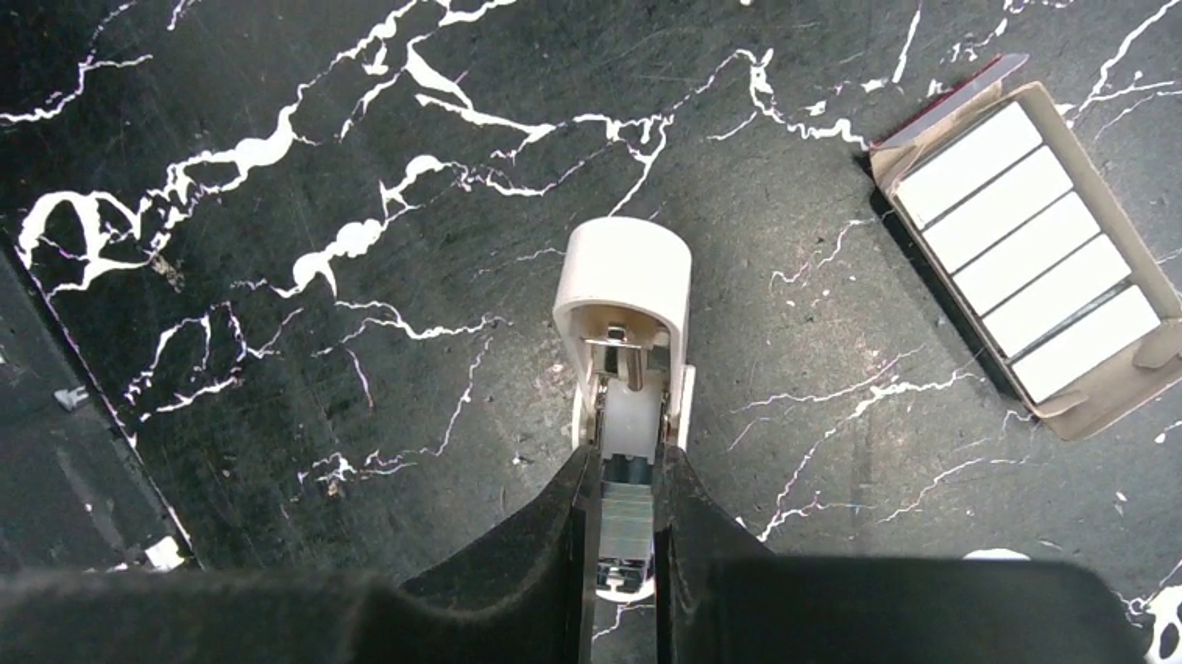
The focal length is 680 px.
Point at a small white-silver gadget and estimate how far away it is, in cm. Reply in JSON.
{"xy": [624, 289], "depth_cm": 10.2}
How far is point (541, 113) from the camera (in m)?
0.173
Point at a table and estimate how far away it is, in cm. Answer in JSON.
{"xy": [234, 234], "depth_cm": 18.3}
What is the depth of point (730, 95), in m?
0.169
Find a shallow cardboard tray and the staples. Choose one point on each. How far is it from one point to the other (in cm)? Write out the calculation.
Shallow cardboard tray: pixel (1162, 346), depth ≈ 16.2 cm
Staples: pixel (1022, 250), depth ≈ 16.3 cm
Offset across the image ≈ 4.1 cm
Depth offset = 16.3 - 16.2 = 0.1 cm
Total distance = √(offset across the image² + depth offset²) = √(4.1² + 0.1²) = 4.1 cm
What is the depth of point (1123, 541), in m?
0.177
